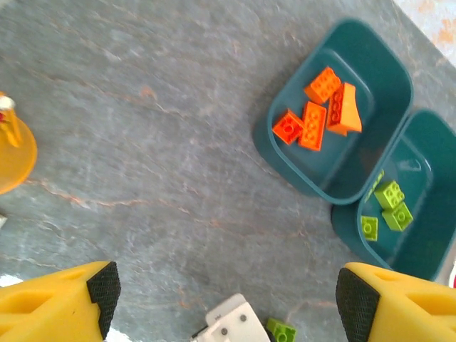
> Which sideways direction is toward the yellow cup @ x=11, y=153 for the gripper, left or right?
left
> Picture the camera frozen in place: which way must the orange legos @ x=317, y=118 move to reach the horizontal centre of the image?
left
> Imagine the robot picked up the yellow cup @ x=11, y=153 and placed it at the orange legos @ x=317, y=118. Would it have moved the object closer to the camera or farther from the camera?
farther
